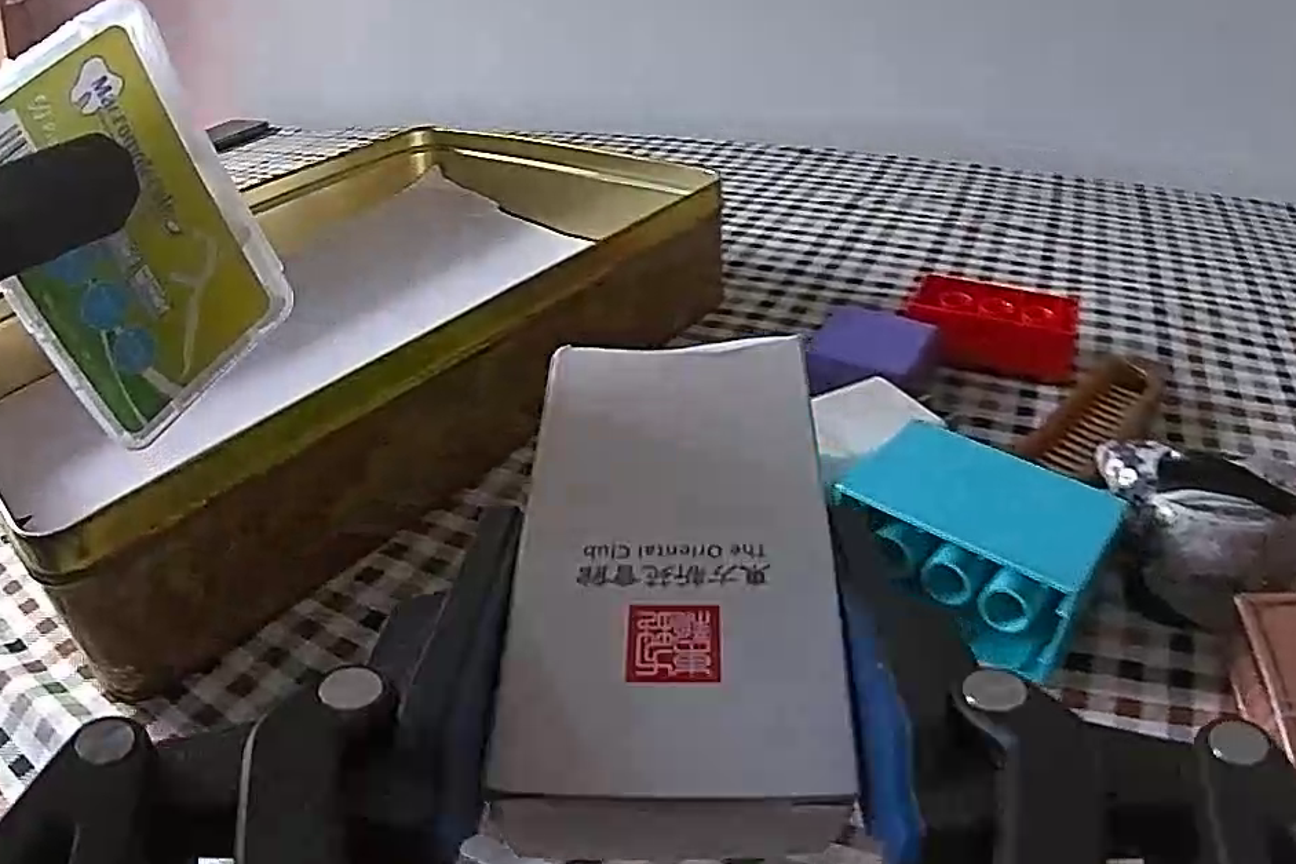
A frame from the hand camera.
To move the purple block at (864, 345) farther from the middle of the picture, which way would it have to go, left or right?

right

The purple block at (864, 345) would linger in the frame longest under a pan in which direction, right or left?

right

